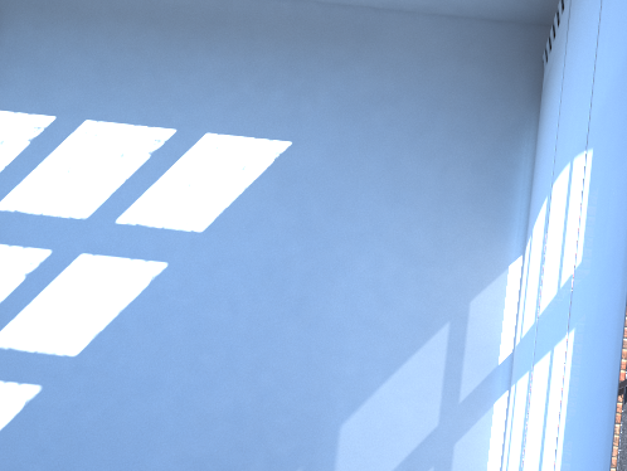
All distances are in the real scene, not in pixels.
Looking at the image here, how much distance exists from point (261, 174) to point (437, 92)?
1.22 meters

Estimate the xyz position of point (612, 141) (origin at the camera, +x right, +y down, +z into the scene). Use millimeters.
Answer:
(968, -304, 3618)

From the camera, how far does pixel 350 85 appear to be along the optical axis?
7.23 m

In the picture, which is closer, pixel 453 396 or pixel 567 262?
pixel 567 262

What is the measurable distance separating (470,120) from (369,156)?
2.21ft

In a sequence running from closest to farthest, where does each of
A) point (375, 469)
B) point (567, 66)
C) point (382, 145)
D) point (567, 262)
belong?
point (567, 262) → point (567, 66) → point (375, 469) → point (382, 145)

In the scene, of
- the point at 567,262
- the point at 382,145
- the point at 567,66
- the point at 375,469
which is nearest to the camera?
the point at 567,262

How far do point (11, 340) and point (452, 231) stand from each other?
283cm

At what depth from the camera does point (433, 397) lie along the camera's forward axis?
22.2 feet

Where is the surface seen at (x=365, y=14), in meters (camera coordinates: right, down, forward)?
(0.34, -1.39, 7.31)

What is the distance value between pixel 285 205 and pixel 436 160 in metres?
0.99

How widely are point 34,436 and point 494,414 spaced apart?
2835mm

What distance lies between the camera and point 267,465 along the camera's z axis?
6760mm

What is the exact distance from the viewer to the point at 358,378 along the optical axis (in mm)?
6826

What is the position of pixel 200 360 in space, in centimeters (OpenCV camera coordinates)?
(-70, 78, 694)

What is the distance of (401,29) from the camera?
7274 millimetres

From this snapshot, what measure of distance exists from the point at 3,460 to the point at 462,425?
284cm

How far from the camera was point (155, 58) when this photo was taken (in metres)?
7.37

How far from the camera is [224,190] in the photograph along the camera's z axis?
23.5 feet

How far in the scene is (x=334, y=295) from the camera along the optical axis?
6950 mm

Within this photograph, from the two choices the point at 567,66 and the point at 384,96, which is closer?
the point at 567,66

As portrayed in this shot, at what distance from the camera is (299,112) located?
7.22 meters
